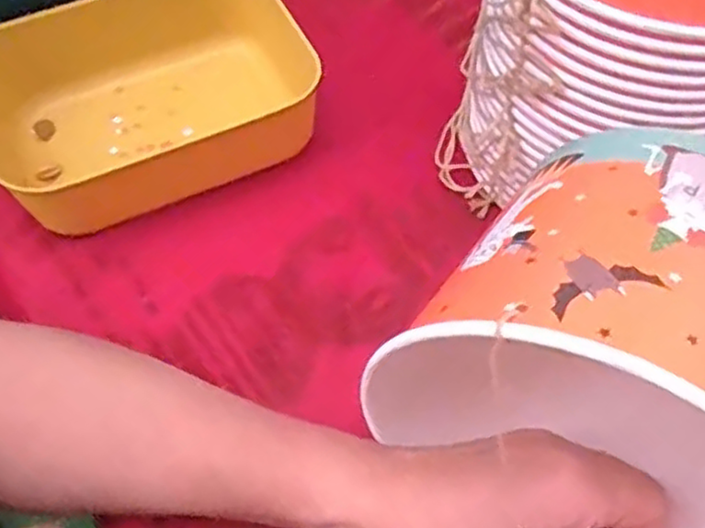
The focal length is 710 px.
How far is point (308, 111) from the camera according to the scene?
42.6 centimetres

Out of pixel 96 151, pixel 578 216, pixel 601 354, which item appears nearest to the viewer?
pixel 601 354

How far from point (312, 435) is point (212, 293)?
0.135 metres

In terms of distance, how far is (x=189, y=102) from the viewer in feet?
1.576

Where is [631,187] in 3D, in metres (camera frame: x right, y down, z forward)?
(0.104, -0.028, 0.266)

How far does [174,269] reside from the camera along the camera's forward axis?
1.357 feet

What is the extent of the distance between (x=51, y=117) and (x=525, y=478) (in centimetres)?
37.9

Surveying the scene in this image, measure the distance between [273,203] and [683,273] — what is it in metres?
0.259

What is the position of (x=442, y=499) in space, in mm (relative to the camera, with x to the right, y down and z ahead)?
(34, 89, 267)

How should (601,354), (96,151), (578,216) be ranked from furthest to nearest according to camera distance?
1. (96,151)
2. (578,216)
3. (601,354)

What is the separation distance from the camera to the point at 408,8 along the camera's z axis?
524 millimetres

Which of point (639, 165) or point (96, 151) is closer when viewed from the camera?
point (639, 165)

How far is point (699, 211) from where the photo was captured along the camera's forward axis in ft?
0.835

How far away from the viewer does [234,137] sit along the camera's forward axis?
1.316 feet

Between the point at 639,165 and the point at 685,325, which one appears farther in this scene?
the point at 639,165

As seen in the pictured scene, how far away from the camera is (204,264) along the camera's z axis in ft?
1.360

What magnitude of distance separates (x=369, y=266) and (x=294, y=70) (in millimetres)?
131

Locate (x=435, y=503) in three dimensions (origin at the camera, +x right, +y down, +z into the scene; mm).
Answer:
(32, 91, 268)

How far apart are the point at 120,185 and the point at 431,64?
22.6cm

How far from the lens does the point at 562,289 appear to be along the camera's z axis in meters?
0.229

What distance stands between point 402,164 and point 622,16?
183mm

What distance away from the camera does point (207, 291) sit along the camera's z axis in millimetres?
407
